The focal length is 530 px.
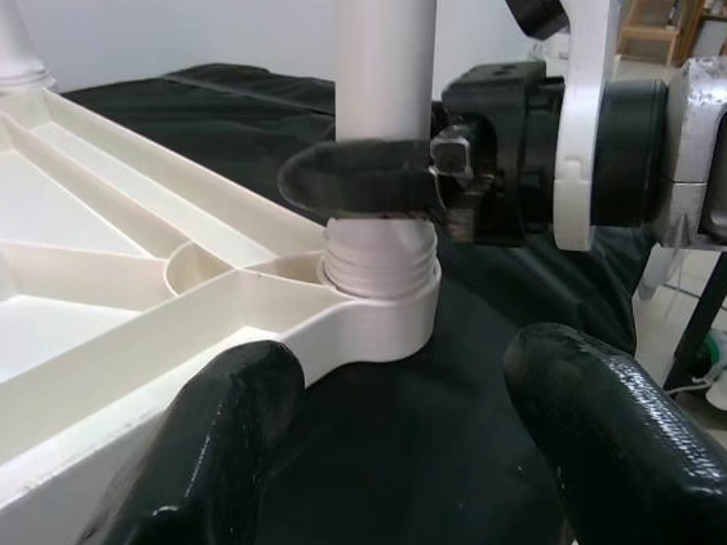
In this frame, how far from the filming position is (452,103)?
174mm

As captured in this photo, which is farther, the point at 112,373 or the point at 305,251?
the point at 305,251

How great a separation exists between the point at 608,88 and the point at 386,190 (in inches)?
2.92

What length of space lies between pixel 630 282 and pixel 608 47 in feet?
0.607

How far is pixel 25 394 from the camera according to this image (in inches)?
6.10

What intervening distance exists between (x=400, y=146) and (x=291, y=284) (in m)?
0.072

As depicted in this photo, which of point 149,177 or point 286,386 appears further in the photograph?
point 149,177

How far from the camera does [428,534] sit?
0.545 feet

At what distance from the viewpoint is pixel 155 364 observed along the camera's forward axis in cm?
18.9

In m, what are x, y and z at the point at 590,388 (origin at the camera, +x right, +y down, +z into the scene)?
(0.033, 0.017, 0.075)

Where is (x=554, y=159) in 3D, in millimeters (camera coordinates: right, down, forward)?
(59, -35, 162)

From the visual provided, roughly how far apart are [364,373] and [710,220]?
0.445ft

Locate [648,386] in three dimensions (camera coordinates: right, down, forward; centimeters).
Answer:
(3.9, 1.6, 7.1)

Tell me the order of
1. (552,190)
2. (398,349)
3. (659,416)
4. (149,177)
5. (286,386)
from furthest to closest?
(149,177) → (398,349) → (552,190) → (286,386) → (659,416)

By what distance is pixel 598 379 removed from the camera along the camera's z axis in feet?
0.246

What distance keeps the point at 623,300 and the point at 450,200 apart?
0.516 feet

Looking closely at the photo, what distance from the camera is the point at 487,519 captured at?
17.1 cm

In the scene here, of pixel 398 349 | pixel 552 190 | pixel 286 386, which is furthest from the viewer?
pixel 398 349

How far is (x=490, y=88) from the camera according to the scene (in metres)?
0.167

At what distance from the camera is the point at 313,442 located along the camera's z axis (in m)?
0.194

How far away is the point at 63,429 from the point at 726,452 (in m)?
0.178

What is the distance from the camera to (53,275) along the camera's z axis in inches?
9.59

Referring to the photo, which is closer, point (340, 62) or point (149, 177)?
point (340, 62)
